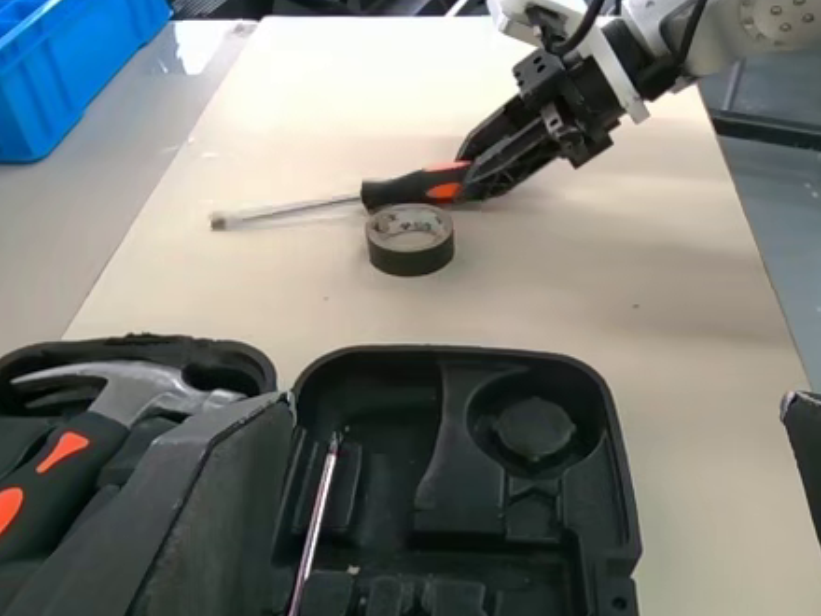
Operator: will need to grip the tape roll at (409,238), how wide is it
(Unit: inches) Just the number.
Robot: 2.0
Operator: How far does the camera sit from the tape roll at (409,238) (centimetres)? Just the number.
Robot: 42.9
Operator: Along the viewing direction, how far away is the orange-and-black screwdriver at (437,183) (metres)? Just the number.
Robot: 0.462
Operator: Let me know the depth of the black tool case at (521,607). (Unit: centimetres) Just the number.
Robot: 26.8
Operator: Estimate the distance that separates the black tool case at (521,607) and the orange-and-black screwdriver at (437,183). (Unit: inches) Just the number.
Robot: 11.3
